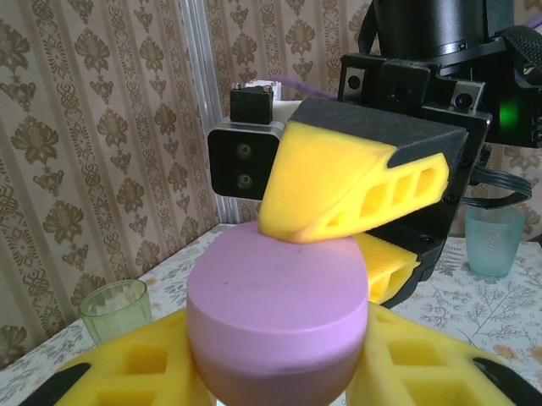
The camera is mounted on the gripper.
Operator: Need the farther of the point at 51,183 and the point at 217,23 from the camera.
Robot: The point at 217,23.
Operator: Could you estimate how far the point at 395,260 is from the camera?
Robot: 4.9 in.
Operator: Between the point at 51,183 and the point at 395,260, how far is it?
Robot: 22.5 in.
